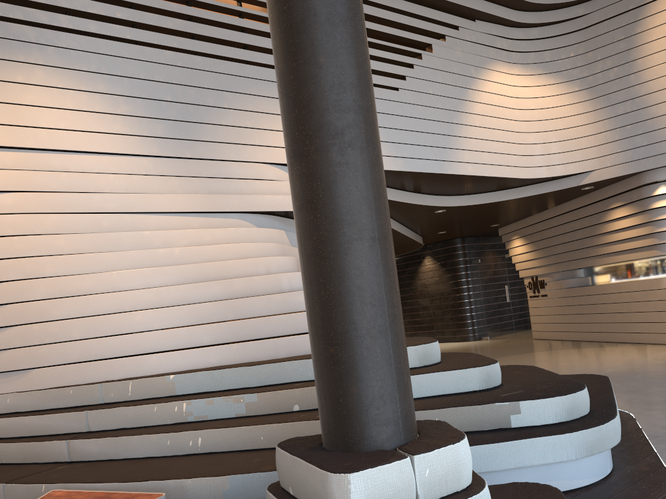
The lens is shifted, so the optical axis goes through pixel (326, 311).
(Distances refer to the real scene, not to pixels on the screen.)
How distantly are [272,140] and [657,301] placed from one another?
23.0 feet

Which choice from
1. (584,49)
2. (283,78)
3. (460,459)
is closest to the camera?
(460,459)

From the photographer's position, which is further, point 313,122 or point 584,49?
point 584,49

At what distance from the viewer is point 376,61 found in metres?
7.15

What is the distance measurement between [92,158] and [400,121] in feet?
12.9

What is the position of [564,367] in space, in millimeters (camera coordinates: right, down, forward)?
(3432, 808, 8272)

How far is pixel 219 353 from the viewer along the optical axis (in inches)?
179

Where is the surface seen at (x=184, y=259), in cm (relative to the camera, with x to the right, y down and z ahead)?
(-128, -47, 516)

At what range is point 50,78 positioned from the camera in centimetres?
486

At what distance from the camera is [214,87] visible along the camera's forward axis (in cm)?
577

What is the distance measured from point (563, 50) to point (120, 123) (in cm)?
710

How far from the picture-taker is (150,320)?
4.69 m

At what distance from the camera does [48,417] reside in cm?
440

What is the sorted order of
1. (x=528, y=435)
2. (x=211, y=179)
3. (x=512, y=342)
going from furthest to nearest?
(x=512, y=342) > (x=211, y=179) > (x=528, y=435)

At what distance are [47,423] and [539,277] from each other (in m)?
10.8

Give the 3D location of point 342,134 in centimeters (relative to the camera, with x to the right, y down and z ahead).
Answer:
(6, -64, 209)

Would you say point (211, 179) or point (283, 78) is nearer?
point (283, 78)

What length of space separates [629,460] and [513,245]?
10.1m

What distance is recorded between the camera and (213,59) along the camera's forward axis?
5.79 m

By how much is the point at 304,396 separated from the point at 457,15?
22.1 feet

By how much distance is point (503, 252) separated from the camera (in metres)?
14.1

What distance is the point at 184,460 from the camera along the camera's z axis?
3.81 m

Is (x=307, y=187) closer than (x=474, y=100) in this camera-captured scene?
Yes
